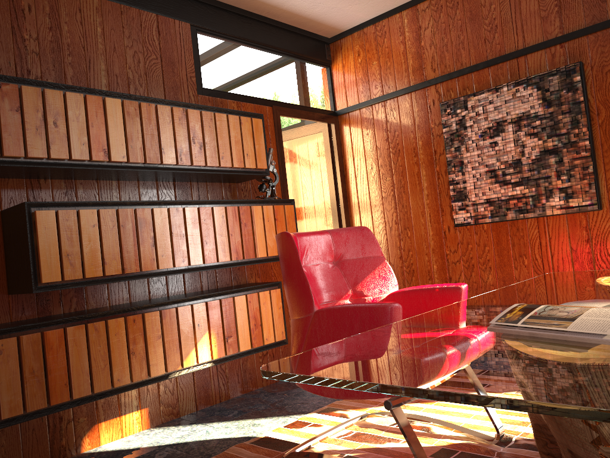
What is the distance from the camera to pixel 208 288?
324 centimetres

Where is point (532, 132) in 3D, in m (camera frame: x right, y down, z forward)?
(1.40, -0.59, 3.25)

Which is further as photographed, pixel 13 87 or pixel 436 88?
pixel 436 88

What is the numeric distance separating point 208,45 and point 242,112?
62 centimetres

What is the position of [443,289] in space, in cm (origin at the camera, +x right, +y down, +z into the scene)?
(58, 25, 222)

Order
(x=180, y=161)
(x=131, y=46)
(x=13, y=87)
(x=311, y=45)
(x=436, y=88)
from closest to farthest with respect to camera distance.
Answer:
(x=13, y=87) → (x=180, y=161) → (x=131, y=46) → (x=436, y=88) → (x=311, y=45)

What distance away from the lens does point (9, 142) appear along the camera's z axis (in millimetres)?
2206

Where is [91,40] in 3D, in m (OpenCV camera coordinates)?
(-1.16, -1.02, 2.86)

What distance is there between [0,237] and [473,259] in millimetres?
2826

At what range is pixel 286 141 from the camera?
15.1ft

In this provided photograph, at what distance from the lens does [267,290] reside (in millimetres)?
3180

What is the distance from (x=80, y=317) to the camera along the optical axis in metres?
2.37

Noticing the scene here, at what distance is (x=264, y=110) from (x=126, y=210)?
1.53m

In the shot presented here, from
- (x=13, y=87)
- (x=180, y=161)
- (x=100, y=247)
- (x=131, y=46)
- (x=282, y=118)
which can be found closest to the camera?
(x=13, y=87)

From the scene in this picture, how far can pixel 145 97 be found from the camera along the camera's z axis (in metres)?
2.72

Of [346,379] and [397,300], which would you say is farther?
[397,300]

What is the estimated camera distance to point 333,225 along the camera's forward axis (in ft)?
14.3

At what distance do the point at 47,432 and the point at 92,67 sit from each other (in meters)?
1.86

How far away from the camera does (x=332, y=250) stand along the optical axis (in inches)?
97.7

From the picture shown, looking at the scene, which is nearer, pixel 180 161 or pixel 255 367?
pixel 180 161

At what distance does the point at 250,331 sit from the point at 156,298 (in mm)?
561

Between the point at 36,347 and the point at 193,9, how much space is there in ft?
7.48

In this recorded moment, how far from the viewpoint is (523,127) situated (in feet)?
10.8
